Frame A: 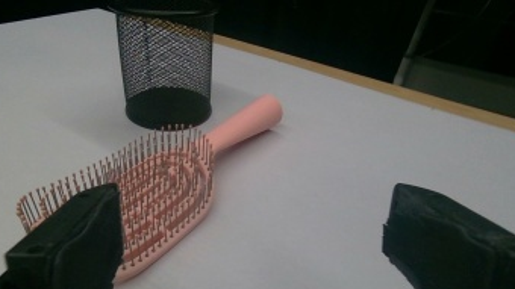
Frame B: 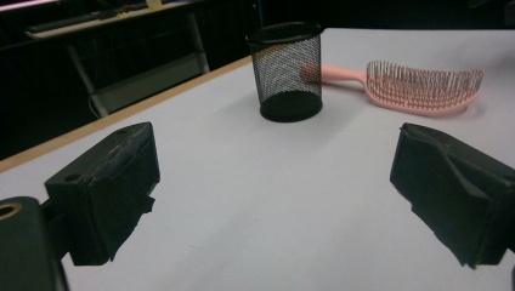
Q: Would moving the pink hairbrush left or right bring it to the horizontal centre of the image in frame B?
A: Left.
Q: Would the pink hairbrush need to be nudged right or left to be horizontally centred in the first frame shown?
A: Right.
